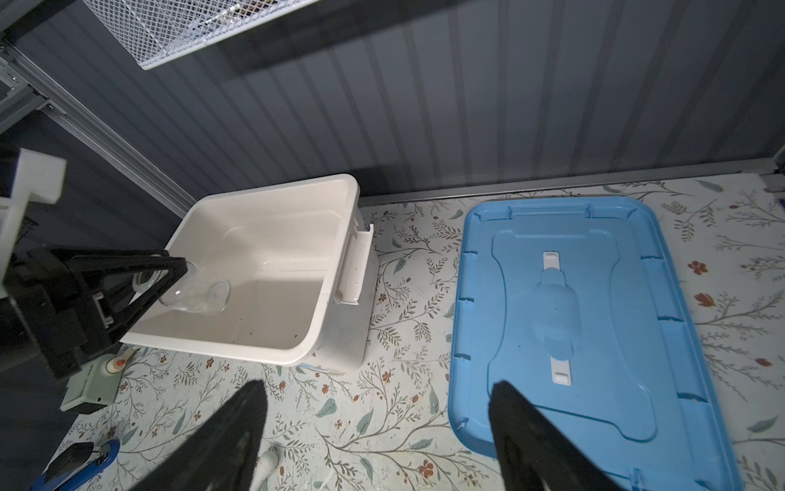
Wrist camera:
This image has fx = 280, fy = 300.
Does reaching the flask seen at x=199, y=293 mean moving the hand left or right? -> left
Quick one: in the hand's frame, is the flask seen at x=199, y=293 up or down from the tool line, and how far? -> 0.097 meters down
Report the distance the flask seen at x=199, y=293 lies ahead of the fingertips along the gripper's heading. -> 0.182 meters
